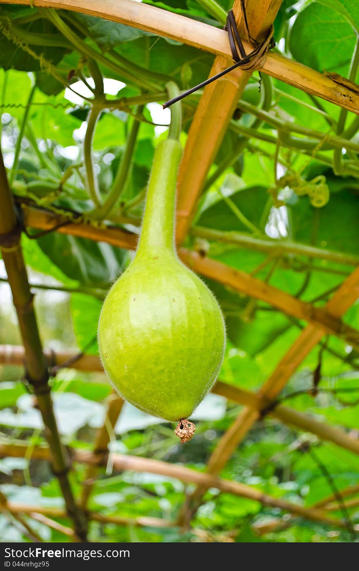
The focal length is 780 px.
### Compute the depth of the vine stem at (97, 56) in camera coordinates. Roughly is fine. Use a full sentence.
Relative to the camera, the vine stem at (97, 56) sits at a depth of 754 mm.

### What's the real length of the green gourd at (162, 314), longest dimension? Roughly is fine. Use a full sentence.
A ruler laid along the green gourd at (162, 314) would read about 232 mm.

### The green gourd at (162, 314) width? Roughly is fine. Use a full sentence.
Edge to edge, the green gourd at (162, 314) spans 94 mm.

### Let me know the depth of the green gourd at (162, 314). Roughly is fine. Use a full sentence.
The green gourd at (162, 314) lies at roughly 601 mm from the camera.

